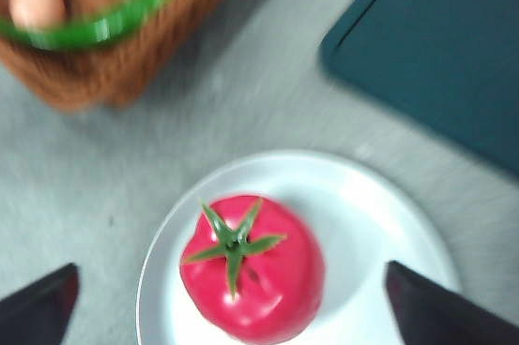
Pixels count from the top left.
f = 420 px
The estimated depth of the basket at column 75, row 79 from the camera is 0.345 meters.
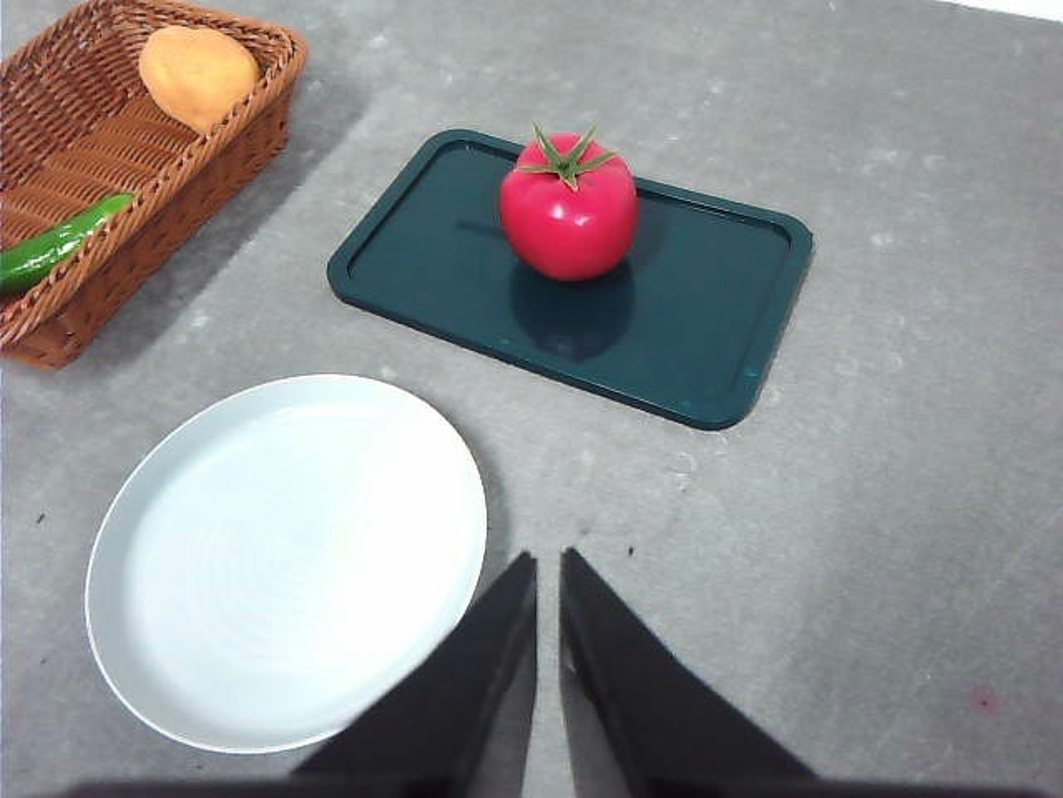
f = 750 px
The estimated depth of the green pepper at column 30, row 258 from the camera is 0.437 meters.
